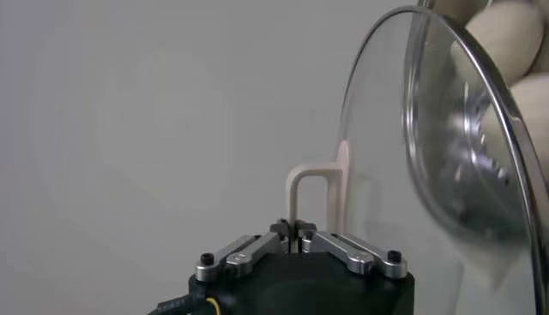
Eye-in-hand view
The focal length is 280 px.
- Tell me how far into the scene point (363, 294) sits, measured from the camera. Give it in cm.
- 13.0cm
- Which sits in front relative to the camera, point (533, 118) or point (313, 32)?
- point (533, 118)
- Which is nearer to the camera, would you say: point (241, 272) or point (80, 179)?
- point (241, 272)
